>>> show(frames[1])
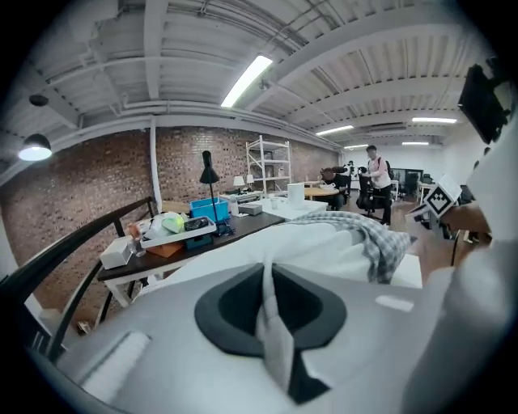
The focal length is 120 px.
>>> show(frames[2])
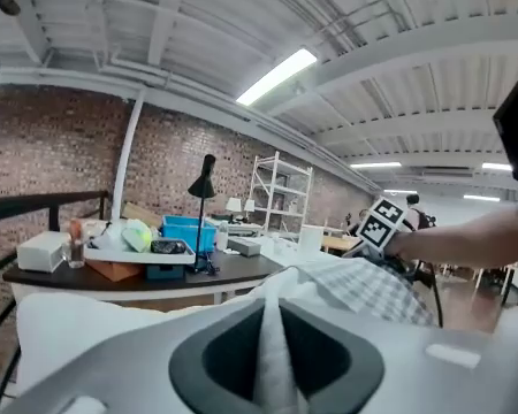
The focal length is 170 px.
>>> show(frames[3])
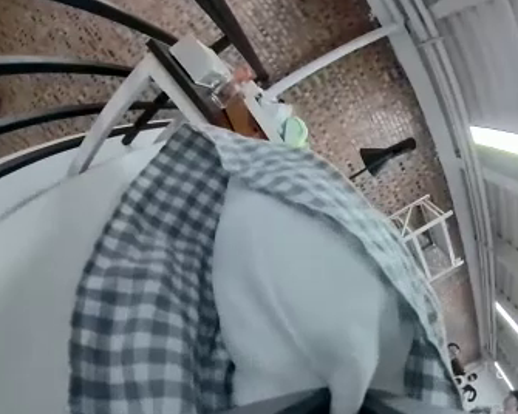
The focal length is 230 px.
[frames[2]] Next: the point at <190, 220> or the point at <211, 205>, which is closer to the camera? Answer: the point at <190, 220>
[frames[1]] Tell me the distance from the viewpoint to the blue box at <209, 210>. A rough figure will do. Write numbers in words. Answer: ninety-one centimetres
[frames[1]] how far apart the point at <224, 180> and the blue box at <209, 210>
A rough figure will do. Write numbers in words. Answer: two hundred eight centimetres
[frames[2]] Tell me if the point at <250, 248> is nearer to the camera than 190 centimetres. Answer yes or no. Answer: yes
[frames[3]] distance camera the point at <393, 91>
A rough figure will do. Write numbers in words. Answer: two hundred fifty-two centimetres
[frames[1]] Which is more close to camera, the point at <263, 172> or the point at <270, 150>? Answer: the point at <263, 172>
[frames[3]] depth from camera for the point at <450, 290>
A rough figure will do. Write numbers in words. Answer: three hundred thirty centimetres
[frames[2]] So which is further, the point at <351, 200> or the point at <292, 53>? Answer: the point at <351, 200>
